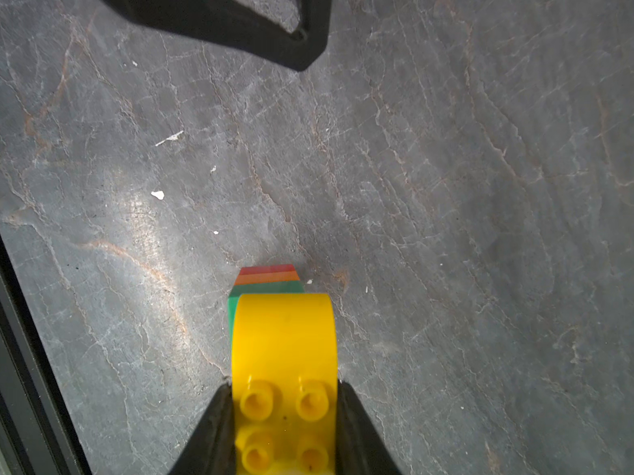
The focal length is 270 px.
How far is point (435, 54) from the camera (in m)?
0.228
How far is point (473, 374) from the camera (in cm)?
26.3
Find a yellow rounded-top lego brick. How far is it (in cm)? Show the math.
Position in the image: (285, 357)
Edge pixels: (232, 390), (336, 390)
Apparent size = 336 - 232 = 104 px
Actual size ≈ 3.1 cm
Depth = focal length × actual size / apparent size = 270 × 3.1 / 104 = 8.0 cm
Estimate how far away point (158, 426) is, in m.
0.253
